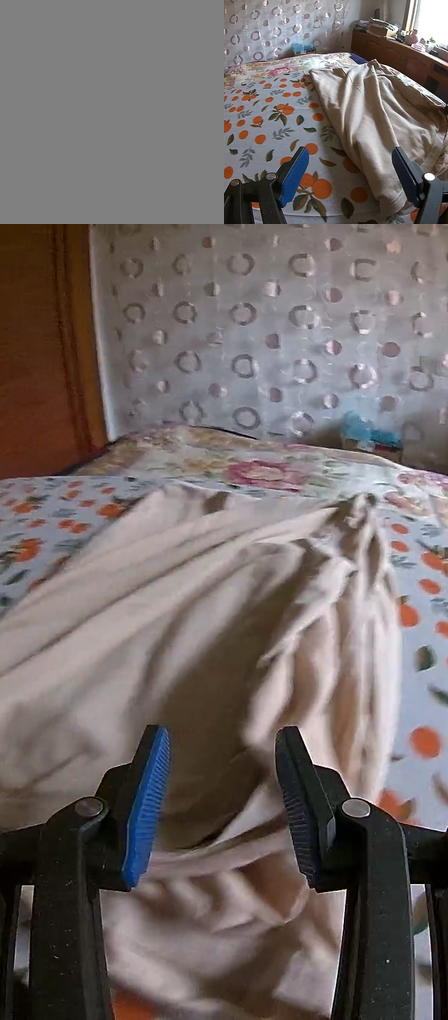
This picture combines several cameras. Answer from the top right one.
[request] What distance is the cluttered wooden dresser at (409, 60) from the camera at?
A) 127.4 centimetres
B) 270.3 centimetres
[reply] A
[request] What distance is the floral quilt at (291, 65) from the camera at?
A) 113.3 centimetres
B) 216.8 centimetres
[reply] A
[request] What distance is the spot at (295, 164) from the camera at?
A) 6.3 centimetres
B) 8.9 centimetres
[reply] B
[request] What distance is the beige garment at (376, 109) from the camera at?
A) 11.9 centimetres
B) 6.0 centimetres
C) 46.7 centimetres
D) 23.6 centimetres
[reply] D
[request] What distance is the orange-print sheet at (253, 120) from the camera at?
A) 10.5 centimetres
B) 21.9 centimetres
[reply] B
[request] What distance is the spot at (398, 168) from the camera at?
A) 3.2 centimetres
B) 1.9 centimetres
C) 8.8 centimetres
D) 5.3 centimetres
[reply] C
